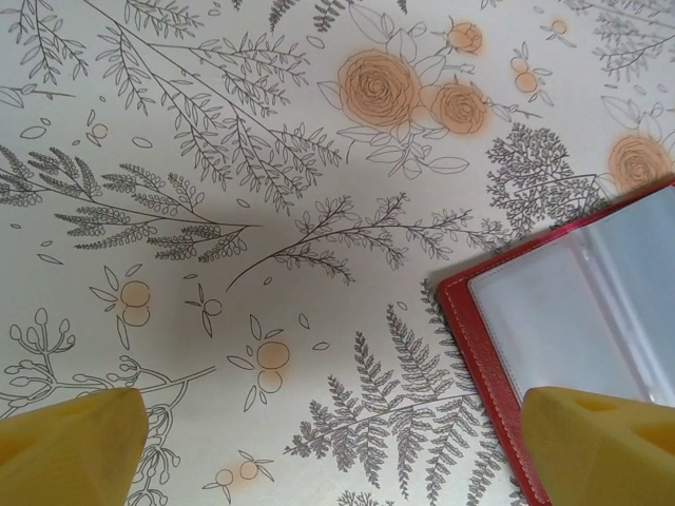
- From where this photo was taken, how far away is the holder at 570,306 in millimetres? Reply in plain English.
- Roughly 194 millimetres from the viewpoint.
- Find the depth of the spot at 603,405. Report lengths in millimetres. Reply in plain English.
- I'd estimate 78 millimetres.
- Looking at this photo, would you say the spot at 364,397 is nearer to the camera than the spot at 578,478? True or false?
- False.
